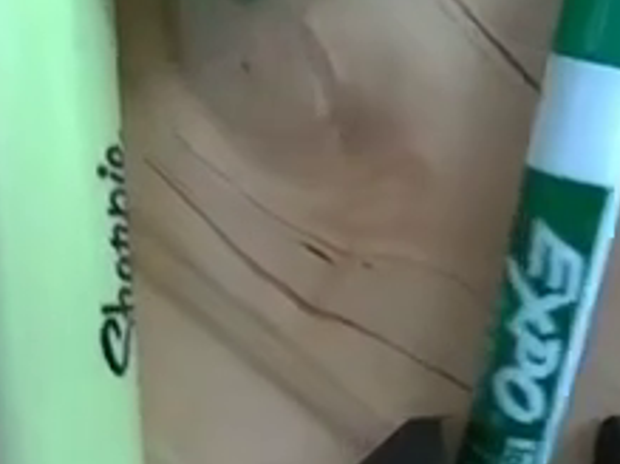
Tell me the distance between point (35, 1) and the thin green-and-white pen @ (561, 154). (in millimeters)

47 mm

How far does the white printed barrel @ (516, 414) sit from point (358, 306) (millimeters)?

18 mm

What distance separates point (411, 411) from the camera (millimeters)?

91 mm

So how far away from us is the thin green-and-white pen @ (561, 154) in this picture (millimeters)?

78 mm

Along the viewing direction, how far away is the white printed barrel @ (516, 414) (millimeters)?

83 mm

Need depth of point (358, 306) from the camera. (in millimeters)

88 mm

Find out if point (494, 340) is farther than 100 mm from the camera

no

